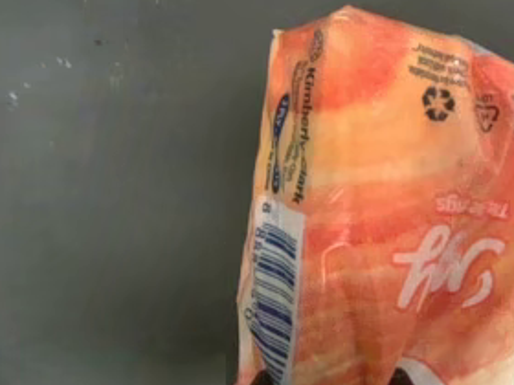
Reading this photo left to right like a line of text, which comes first, the orange snack packet at pixel (426, 140) or the barcode? -> the barcode
If I poke the right side of the orange snack packet at pixel (426, 140), as seen in the image, does it move closer to the barcode? -> yes
